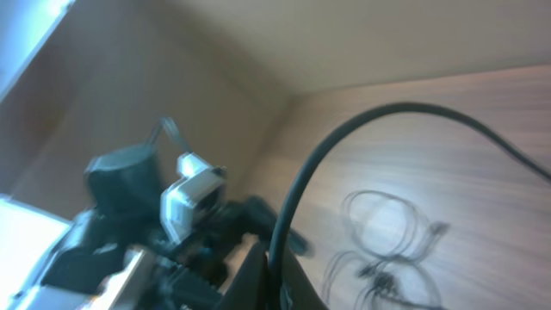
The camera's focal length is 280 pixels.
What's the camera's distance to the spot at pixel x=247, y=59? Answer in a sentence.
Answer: The spot at pixel x=247, y=59 is at a depth of 1.032 m.
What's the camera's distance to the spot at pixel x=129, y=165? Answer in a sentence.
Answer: The spot at pixel x=129, y=165 is at a depth of 0.269 m.
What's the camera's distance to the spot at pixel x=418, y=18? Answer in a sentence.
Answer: The spot at pixel x=418, y=18 is at a depth of 0.539 m.
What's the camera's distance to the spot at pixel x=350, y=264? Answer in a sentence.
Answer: The spot at pixel x=350, y=264 is at a depth of 0.567 m.
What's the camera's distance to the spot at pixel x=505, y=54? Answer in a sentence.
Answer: The spot at pixel x=505, y=54 is at a depth of 0.519 m.
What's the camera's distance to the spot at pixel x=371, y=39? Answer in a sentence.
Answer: The spot at pixel x=371, y=39 is at a depth of 0.653 m.
